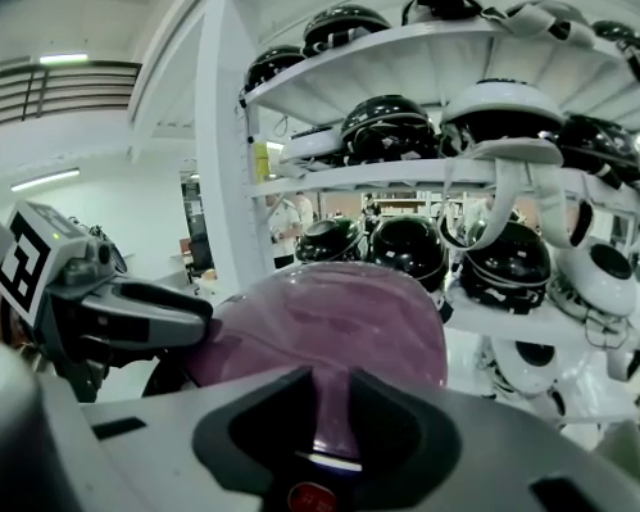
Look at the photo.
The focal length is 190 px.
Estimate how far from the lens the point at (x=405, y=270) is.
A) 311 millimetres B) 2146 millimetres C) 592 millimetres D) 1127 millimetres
C)
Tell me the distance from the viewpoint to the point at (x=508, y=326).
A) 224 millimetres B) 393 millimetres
B)
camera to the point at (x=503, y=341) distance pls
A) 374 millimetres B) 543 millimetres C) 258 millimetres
B)
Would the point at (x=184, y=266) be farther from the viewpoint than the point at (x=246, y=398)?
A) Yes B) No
A)
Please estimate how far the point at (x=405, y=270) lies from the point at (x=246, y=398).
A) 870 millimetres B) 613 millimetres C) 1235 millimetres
B)
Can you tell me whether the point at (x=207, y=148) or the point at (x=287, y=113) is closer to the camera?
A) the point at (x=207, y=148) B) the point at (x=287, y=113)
A)
